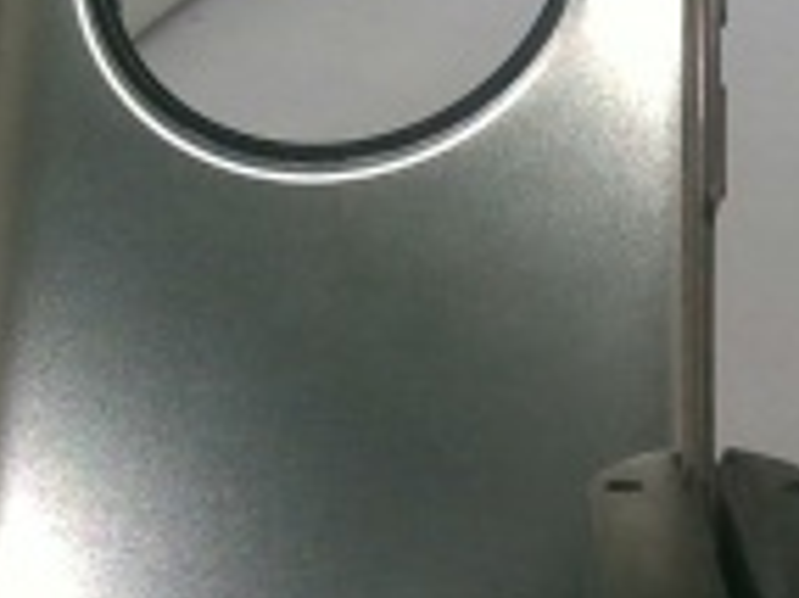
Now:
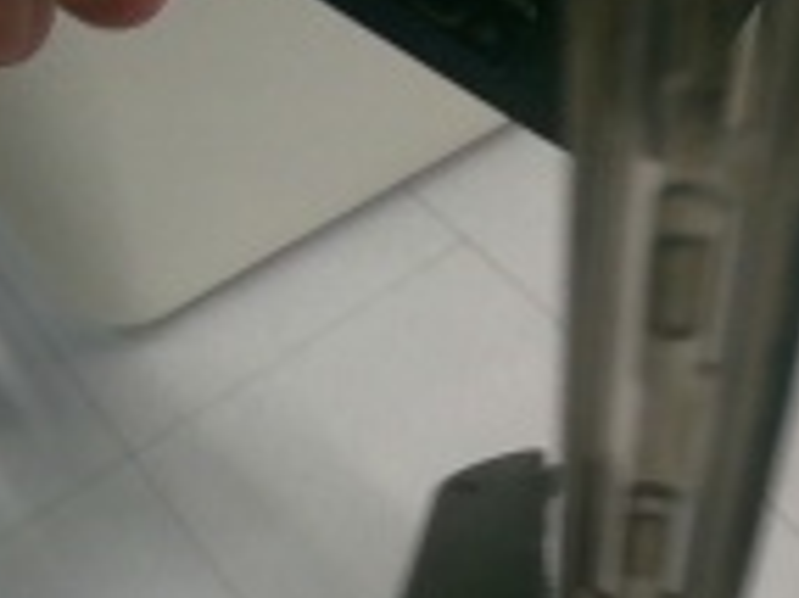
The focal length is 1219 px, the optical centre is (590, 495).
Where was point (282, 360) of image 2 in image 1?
out of view
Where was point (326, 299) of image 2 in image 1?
out of view
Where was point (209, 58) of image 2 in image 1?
out of view
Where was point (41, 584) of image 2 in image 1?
out of view
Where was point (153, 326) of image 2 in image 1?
out of view
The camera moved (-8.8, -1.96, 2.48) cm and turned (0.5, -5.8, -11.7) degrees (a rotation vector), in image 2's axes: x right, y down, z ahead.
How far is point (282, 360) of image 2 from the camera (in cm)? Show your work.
Same point in image 1: out of view, so can't triangulate
Depth by eye ≈ 28.3 cm
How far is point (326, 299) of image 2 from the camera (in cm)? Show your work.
Same point in image 1: out of view, so can't triangulate
Depth by eye ≈ 29.2 cm
